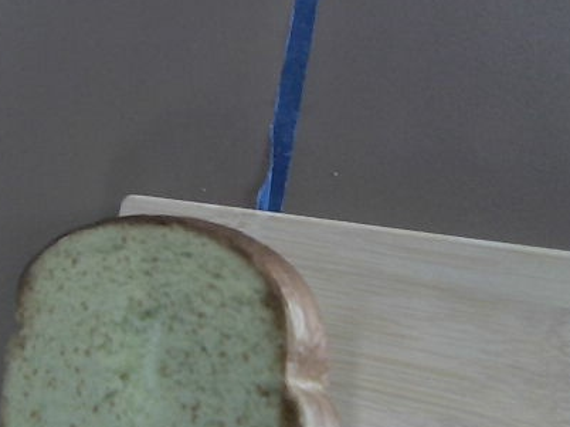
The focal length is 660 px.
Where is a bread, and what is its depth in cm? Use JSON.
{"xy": [166, 370], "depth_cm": 15.1}
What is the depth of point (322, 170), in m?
0.250
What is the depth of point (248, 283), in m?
0.146
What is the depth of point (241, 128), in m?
0.265
